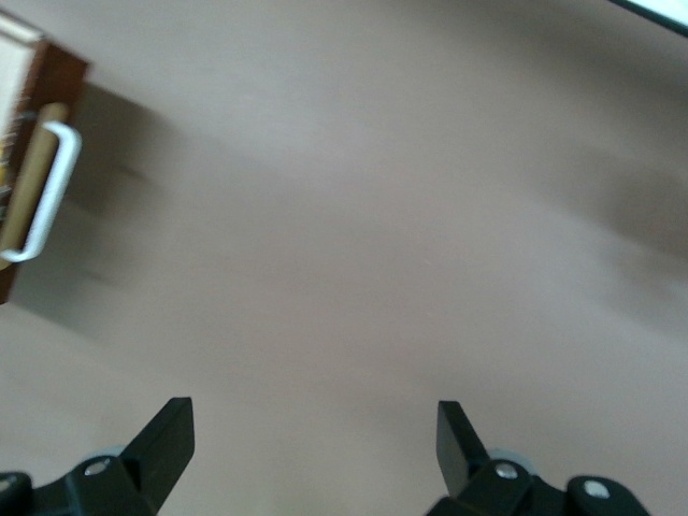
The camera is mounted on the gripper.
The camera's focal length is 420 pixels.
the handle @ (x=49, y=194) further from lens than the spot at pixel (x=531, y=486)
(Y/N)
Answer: Y
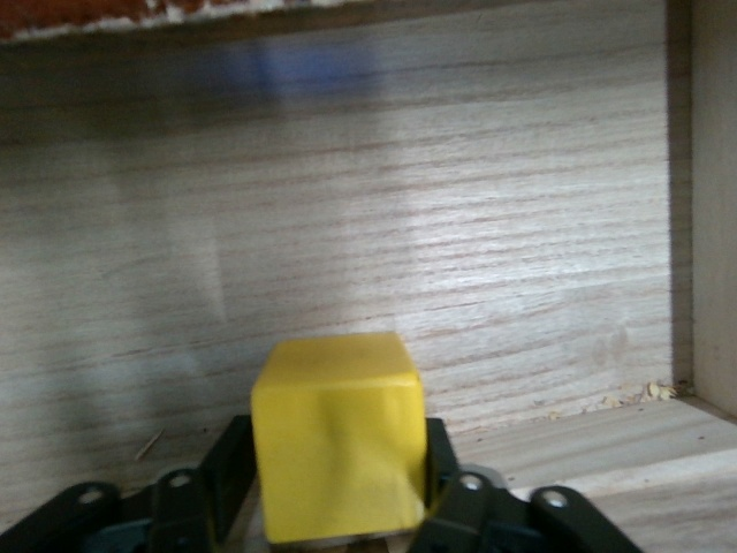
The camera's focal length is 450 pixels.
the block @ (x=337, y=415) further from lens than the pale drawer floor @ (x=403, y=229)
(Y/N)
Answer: N
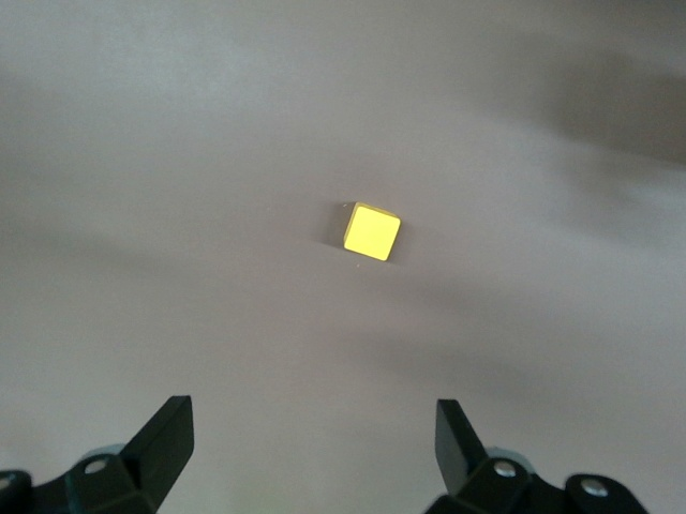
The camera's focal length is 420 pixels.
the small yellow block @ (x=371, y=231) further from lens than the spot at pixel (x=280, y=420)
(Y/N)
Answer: N
